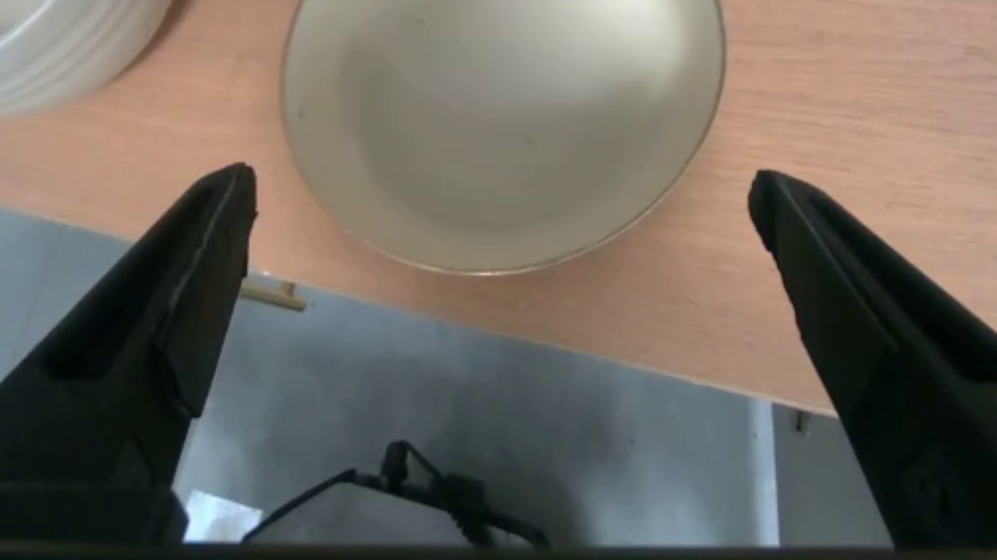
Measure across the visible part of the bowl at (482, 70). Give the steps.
Real size ≈ 13.8 cm
Opposite edges: (283, 70), (723, 70)
Size in the image = 723 - 283 = 440 px
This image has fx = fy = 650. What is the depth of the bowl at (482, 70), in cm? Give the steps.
Depth = focal length * real size / size in the image = 650 * 13.8 / 440 = 20.4 cm
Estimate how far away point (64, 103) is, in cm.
24.2
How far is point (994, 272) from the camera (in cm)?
17.5
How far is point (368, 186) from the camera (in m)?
0.209
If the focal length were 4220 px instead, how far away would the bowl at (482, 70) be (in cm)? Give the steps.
Depth = focal length * real size / size in the image = 4220 * 13.8 / 440 = 132.4 cm
